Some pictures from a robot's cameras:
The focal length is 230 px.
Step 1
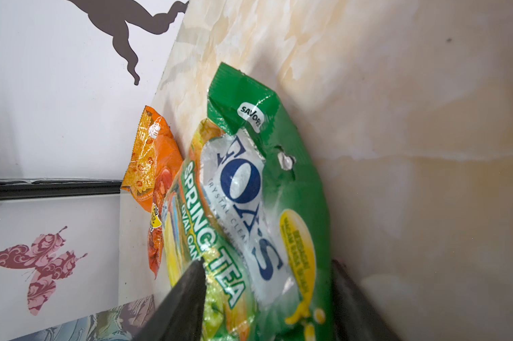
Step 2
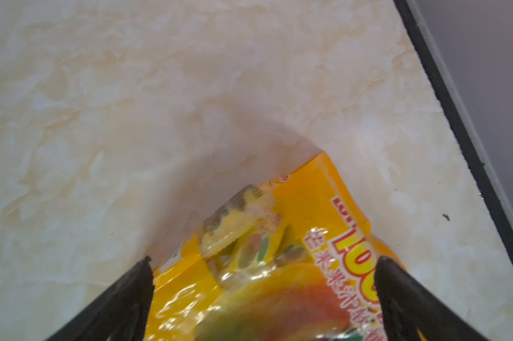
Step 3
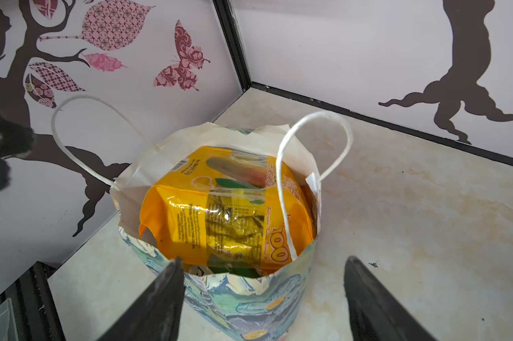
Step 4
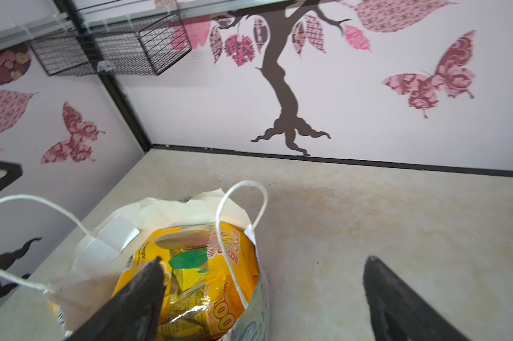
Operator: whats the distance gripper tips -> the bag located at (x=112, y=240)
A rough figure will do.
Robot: 291 millimeters, roughly.
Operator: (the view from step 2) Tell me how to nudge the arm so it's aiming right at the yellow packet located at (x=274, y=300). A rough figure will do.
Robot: Correction is 8 millimeters right and 44 millimeters down.
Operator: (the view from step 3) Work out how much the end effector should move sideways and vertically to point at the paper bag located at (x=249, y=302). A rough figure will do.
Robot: It needs 8 millimeters left and 92 millimeters down.
